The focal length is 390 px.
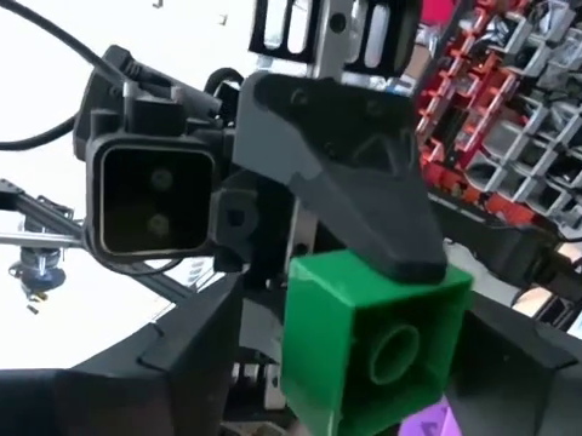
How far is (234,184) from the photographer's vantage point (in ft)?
0.51

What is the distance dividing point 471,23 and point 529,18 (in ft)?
0.81

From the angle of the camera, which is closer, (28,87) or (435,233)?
(435,233)

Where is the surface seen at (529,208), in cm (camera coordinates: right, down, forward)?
(123.2, -4.7, 202.3)

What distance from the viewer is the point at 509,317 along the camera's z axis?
7.4cm

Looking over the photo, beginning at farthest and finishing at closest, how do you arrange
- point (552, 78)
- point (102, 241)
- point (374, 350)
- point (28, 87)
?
point (28, 87), point (552, 78), point (102, 241), point (374, 350)

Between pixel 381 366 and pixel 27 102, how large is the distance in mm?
2502

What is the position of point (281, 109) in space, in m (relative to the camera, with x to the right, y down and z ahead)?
(-0.003, -0.033, 0.118)

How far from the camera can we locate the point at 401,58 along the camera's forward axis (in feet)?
0.49

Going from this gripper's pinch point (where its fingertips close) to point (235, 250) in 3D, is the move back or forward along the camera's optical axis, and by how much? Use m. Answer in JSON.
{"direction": "forward", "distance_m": 0.049}

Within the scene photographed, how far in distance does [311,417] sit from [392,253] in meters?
0.04

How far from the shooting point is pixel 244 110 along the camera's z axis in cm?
12.0

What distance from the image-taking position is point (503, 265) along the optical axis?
1.778ft

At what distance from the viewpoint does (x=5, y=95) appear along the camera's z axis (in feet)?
6.38

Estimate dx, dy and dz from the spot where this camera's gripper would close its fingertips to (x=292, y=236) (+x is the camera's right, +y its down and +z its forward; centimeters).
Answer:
(-0.9, -1.2, 4.0)

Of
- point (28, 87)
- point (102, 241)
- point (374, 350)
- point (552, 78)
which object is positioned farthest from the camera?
point (28, 87)

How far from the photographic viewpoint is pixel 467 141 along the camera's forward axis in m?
2.07

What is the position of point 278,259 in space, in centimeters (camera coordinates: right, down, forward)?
(-0.5, 1.7, 15.7)

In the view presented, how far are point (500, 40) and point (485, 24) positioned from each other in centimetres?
10.3

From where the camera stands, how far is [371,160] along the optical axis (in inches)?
4.88

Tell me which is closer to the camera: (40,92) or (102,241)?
(102,241)

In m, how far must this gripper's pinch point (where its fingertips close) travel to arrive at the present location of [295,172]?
0.03

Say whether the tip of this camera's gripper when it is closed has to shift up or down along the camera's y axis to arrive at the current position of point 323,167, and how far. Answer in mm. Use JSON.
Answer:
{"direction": "up", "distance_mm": 32}

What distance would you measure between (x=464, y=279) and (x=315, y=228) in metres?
0.08

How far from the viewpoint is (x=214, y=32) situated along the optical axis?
112.61 inches

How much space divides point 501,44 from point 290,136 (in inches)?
85.34
